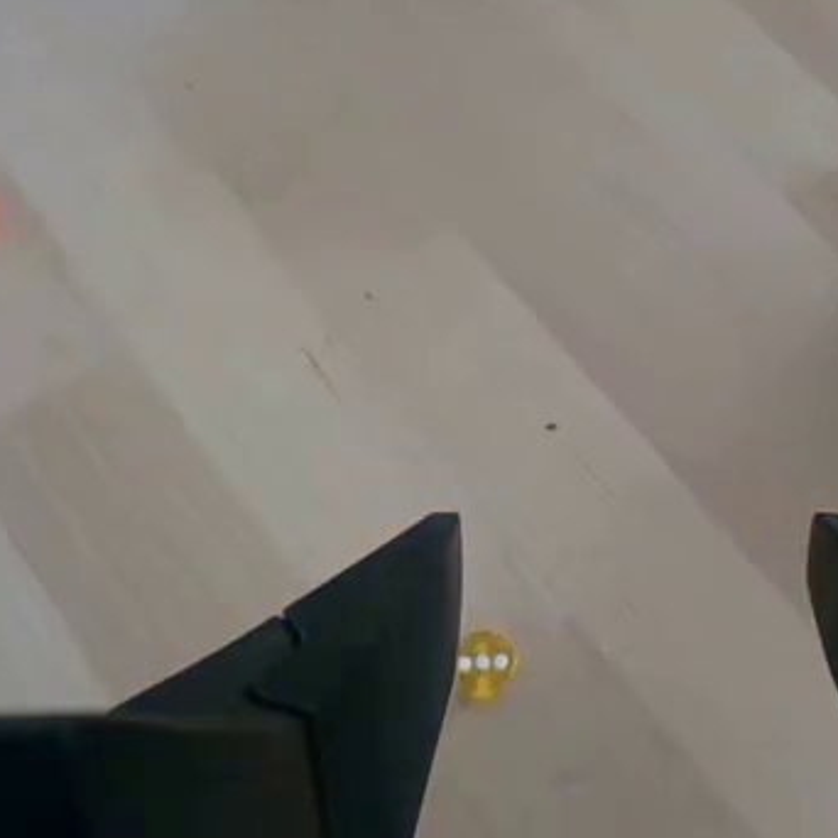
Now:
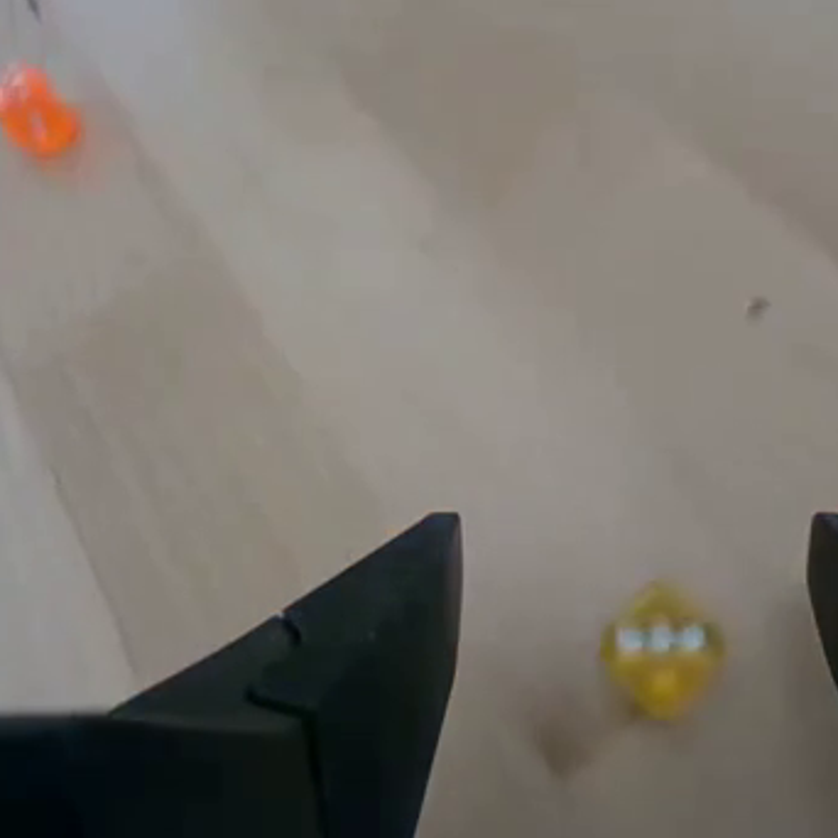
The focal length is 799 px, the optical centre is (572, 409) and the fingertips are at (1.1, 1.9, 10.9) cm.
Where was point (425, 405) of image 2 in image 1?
[318, 492]
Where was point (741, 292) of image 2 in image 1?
[541, 416]
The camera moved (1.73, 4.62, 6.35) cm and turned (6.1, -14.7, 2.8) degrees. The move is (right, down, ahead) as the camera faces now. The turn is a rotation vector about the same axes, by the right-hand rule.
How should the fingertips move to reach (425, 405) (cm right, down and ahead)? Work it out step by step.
Match in image 1: (318, 492)
Lens distortion: small
Without the rotation = (318, 492) rotated by (-6.1, 14.7, -2.8) degrees = (535, 581)
Shift in y = 581 − 405 = 176 px
Pixels from centre = 581 − 409 = 172 px
Depth = (focal length × move down − pixels from centre × move ahead) / shift = (799 × 4.62 − 172 × 6.35) / 176 = (3691.38 − 1092.2) / 176 = 2599.18 / 176 = 14.8 cm
Right of the camera = (x − centre x) × depth / focal length = (425 − 572) × 14.8 / 799 = -2.7 cm
Down from the camera = (y − centre y) × depth / focal length = (405 − 409) × 14.8 / 799 = -0.1 cm
Offset = (right, down, depth) − fingertips = (-2.7, -0.1, 14.8) − (1.1, 1.9, 10.9) = (-3.8, -2.0, 3.9) cm
Between the fingers? no
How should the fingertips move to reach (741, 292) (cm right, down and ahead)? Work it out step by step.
Match in image 1: (541, 416)
Lens distortion: small
Without the rotation = (541, 416) rotated by (-6.1, 14.7, -2.8) degrees = (752, 500)
Shift in y = 500 − 292 = 208 px
Pixels from centre = 500 − 409 = 91 px
Depth = (focal length × move down − pixels from centre × move ahead) / shift = (799 × 4.62 − 91 × 6.35) / 208 = (3691.38 − 577.85) / 208 = 3113.53 / 208 = 15.0 cm
Right of the camera = (x − centre x) × depth / focal length = (741 − 572) × 15.0 / 799 = 3.2 cm
Down from the camera = (y − centre y) × depth / focal length = (292 − 409) × 15.0 / 799 = -2.2 cm
Offset = (right, down, depth) − fingertips = (3.2, -2.2, 15.0) − (1.1, 1.9, 10.9) = (2.1, -4.1, 4.1) cm
Between the fingers? no
